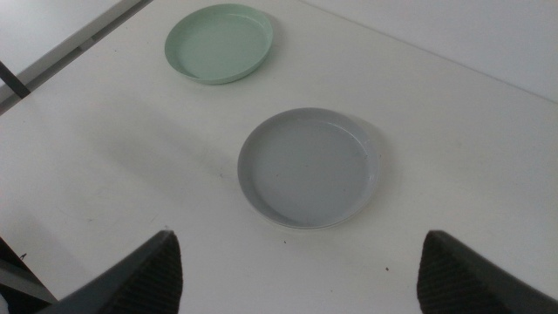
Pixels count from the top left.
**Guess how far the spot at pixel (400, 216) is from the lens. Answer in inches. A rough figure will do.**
19

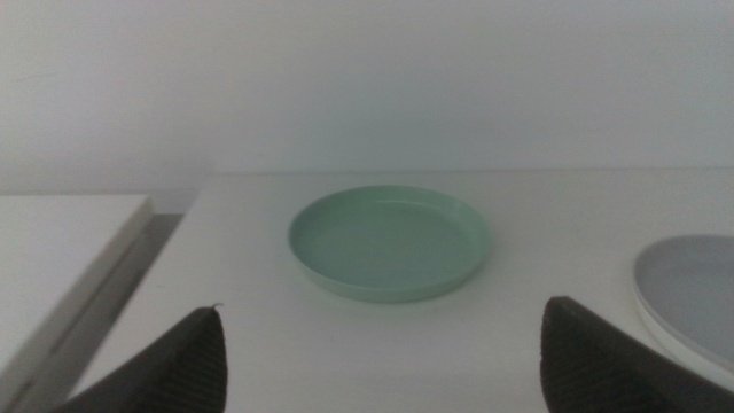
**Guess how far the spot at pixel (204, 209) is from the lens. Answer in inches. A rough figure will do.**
22

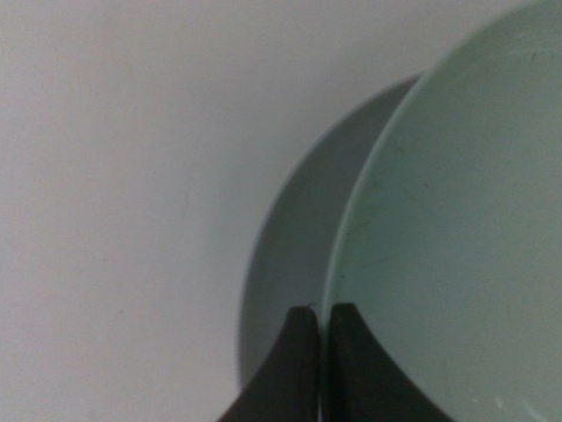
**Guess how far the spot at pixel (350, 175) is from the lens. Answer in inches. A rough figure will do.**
8

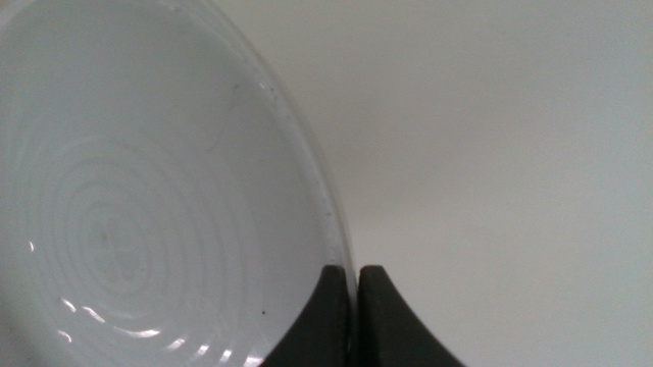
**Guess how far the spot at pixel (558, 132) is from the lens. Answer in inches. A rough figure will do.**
7

